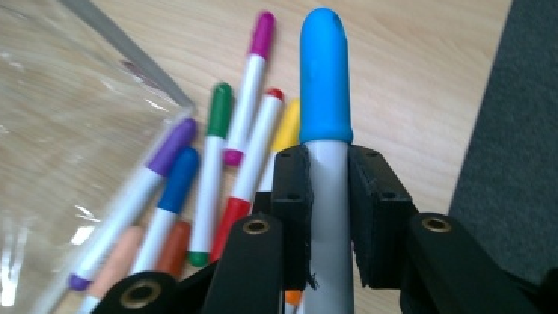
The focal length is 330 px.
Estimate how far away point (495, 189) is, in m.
0.900
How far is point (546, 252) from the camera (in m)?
0.837
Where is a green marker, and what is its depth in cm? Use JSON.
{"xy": [205, 206], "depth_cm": 22.2}
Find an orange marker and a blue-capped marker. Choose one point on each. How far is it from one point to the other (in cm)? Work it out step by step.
Orange marker: pixel (172, 257), depth ≈ 21.1 cm
Blue-capped marker: pixel (186, 165), depth ≈ 23.2 cm
Offset in the image plane ≈ 5.9 cm
Depth offset = 23.2 - 21.1 = 2.1 cm
Total distance = √(offset in the image plane² + depth offset²) = √(5.9² + 2.1²) = 6.3 cm
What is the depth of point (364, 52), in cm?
27.6
